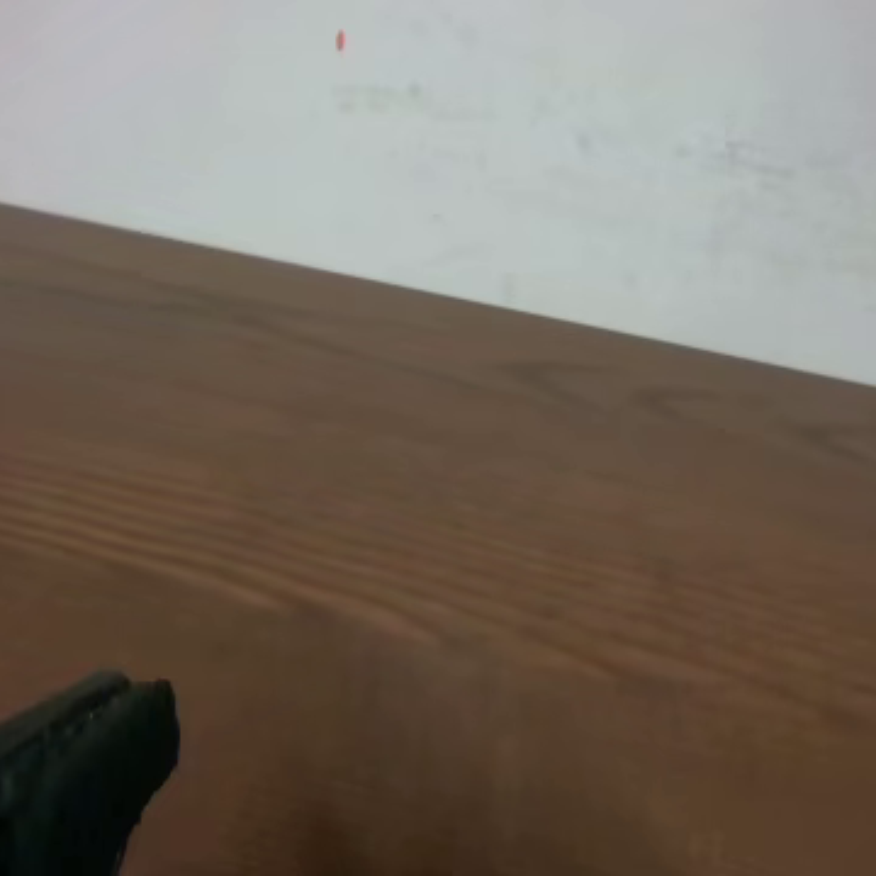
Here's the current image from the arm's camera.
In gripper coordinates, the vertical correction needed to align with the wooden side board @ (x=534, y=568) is 15.3 cm down.
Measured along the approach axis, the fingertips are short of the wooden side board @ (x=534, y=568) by 24.9 cm.
